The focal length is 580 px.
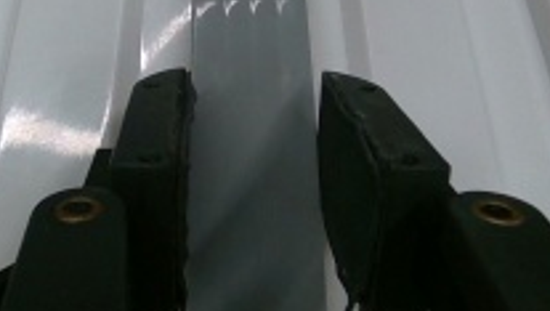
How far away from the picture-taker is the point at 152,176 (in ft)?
0.247

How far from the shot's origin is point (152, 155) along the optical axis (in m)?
0.078

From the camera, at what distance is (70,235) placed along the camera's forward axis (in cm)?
6.5

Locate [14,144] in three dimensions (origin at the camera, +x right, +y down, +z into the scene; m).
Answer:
(-0.074, -0.003, 0.157)

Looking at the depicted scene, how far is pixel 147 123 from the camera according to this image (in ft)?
0.283

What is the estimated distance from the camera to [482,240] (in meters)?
0.070

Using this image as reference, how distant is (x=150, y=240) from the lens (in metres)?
0.079

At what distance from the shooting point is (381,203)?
0.079 m

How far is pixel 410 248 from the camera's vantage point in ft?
0.268

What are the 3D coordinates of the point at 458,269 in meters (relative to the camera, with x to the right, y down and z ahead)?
(0.021, 0.013, 0.072)

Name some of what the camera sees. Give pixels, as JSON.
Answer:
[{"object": "grey handle strip", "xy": [248, 14]}]
